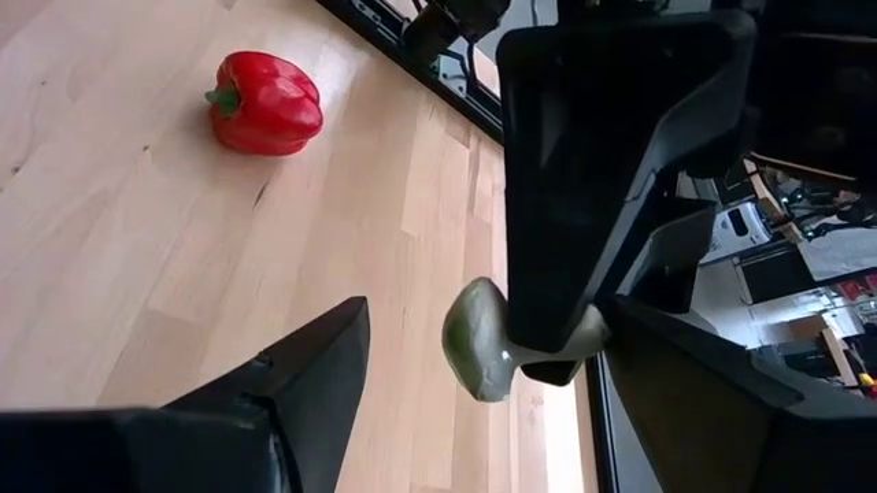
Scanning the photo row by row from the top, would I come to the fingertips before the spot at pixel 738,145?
nope
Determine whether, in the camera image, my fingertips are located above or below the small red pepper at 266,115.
below
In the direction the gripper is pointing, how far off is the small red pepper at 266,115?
approx. 10.8 in
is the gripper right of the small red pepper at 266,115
yep
